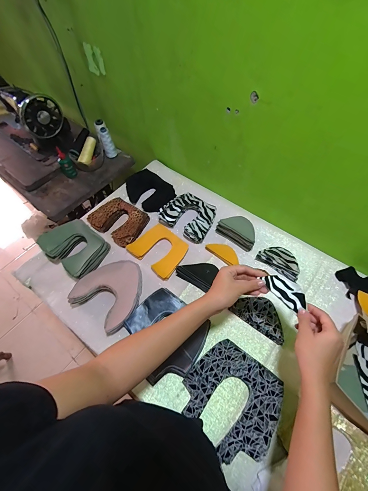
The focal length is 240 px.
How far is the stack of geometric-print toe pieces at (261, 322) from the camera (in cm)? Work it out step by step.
Edge pixels: (230, 307), (282, 344)
Physical span ~ 16.0 cm
Span in pixels = sqrt((282 - 230)**2 + (344 - 307)**2) = 64 px
Distance from the camera = focal length * physical span / span in pixels = 240 * 16.0 / 64 = 60.0 cm
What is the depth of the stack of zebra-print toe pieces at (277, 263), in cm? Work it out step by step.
Edge pixels: (259, 251), (298, 275)
Physical span ~ 12.8 cm
Span in pixels = sqrt((298 - 259)**2 + (275 - 251)**2) = 46 px
Distance from the camera = focal length * physical span / span in pixels = 240 * 12.8 / 46 = 66.8 cm
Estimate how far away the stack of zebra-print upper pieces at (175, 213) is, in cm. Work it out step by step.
Edge pixels: (162, 206), (207, 233)
Physical span ~ 16.1 cm
Span in pixels = sqrt((207 - 162)**2 + (233 - 206)**2) = 52 px
Distance from the camera = focal length * physical span / span in pixels = 240 * 16.1 / 52 = 74.3 cm
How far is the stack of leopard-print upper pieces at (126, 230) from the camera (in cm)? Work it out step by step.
Edge pixels: (99, 207), (139, 236)
Physical span ~ 15.6 cm
Span in pixels = sqrt((139 - 99)**2 + (236 - 207)**2) = 49 px
Distance from the camera = focal length * physical span / span in pixels = 240 * 15.6 / 49 = 76.4 cm
